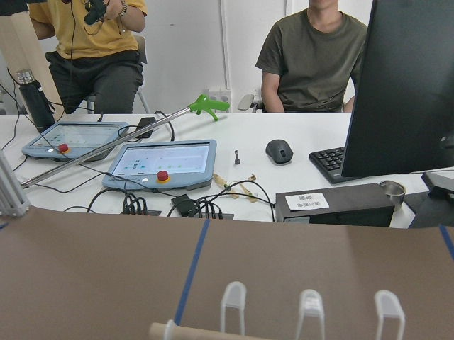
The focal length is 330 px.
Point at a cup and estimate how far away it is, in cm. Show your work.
Position in the image: (394, 190)
Edge pixels: (388, 180), (402, 203)
Span in the image = √((402 - 388)² + (203 - 180)²) = 27 px
Actual span ≈ 5.8 cm
Distance from the camera = focal length × actual span / span in the image = 330 × 5.8 / 27 = 70.9 cm
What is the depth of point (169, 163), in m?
0.923
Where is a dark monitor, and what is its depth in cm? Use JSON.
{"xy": [401, 131], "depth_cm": 57.5}
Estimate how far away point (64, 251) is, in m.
0.571
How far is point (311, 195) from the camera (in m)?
0.703
